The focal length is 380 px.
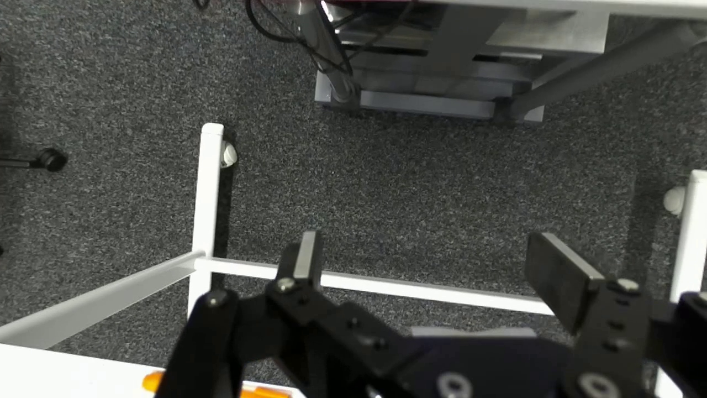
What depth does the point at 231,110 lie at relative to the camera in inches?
44.65

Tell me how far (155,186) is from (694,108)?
5.098 ft

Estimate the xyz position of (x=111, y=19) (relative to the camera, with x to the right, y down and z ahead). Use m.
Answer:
(-0.716, -0.545, 1.149)

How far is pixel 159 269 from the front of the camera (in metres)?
0.845

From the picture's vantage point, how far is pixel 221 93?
113.4cm

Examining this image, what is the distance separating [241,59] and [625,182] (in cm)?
115.1

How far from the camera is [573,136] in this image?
1.059 metres

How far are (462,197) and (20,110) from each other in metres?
1.393

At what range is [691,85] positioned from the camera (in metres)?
1.024

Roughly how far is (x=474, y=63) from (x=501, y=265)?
0.568 metres

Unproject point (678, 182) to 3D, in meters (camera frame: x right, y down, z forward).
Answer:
(0.910, -0.045, 1.042)

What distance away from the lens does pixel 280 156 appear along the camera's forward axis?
1.129 meters

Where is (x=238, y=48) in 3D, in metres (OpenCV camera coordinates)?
(-0.325, -0.446, 1.122)

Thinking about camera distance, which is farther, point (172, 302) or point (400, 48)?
point (172, 302)

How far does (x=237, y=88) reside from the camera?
1.129 meters

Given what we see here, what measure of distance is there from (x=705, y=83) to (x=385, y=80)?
2.832 ft

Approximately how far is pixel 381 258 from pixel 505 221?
37.2cm

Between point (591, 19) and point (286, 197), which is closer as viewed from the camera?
point (591, 19)

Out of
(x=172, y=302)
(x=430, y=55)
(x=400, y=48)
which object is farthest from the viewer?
(x=172, y=302)

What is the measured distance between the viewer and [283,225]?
1.141m

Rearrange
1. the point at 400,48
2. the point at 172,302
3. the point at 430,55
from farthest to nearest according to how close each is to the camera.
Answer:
the point at 172,302, the point at 400,48, the point at 430,55

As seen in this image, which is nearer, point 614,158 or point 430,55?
point 430,55

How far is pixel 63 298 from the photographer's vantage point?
122.0 centimetres
